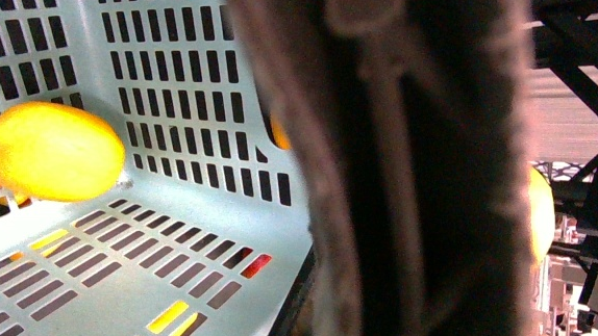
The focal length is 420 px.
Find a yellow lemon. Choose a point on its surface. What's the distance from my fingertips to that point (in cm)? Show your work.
Where the fingertips would meet: pixel (342, 241), depth ≈ 10.2 cm
Yellow lemon: pixel (51, 150), depth ≈ 25.1 cm
Ahead = object depth - fingertip depth = 25.1 - 10.2 = 14.9 cm
Right of the fingertips ≈ -16.3 cm
Down from the fingertips ≈ -2.4 cm
Straight-line distance = √(ahead² + right² + down²) = √(14.9² + (-16.3)² + (-2.4)²) = 22.2 cm
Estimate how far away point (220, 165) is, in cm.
29.0
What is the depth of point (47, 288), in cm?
24.4
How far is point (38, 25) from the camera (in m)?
0.272
